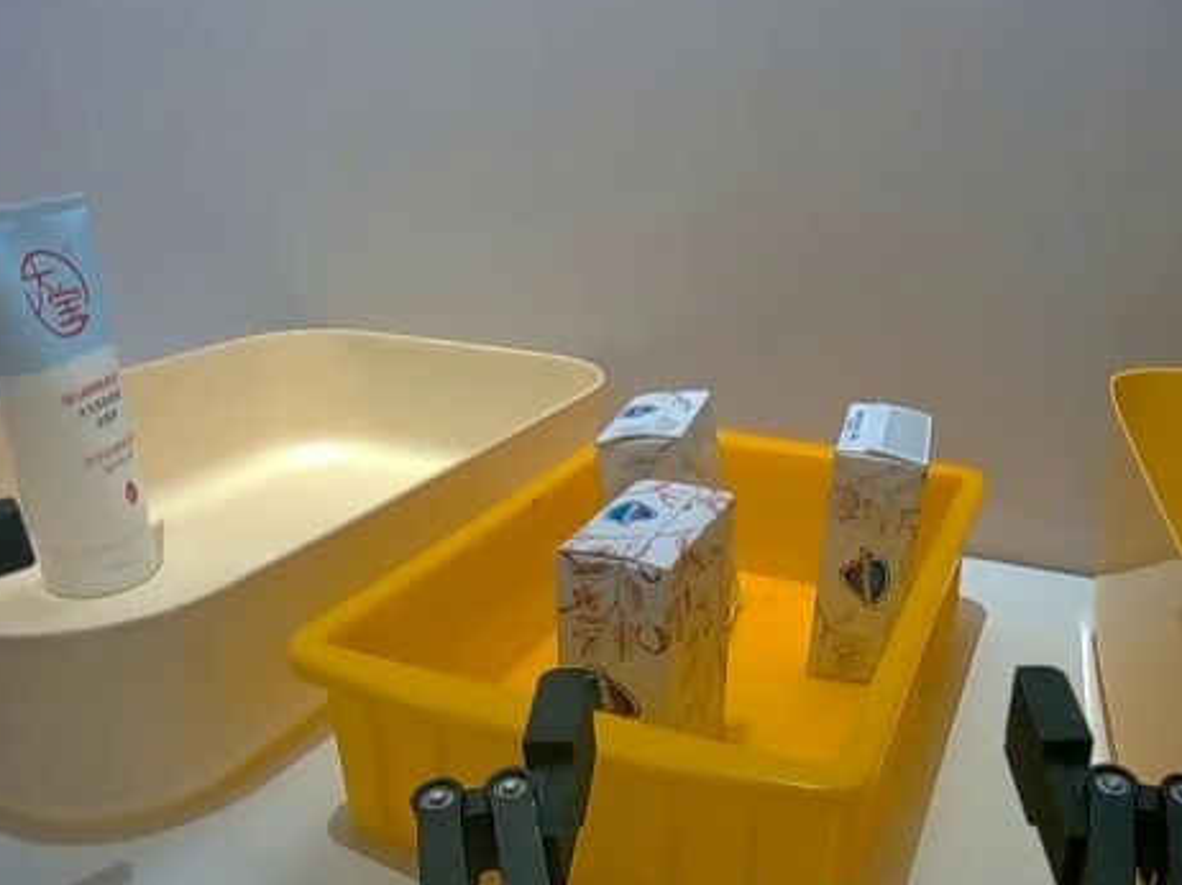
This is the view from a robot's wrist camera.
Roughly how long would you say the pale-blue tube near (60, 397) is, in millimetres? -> 175
